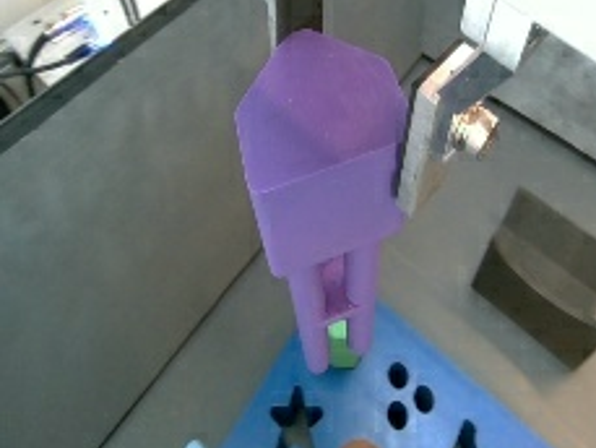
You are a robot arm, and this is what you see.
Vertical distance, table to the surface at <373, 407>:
5.0 cm.
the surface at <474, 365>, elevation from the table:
0.0 cm.
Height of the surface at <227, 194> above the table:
5.2 cm.
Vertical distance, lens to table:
41.3 cm.
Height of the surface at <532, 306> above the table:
3.7 cm.
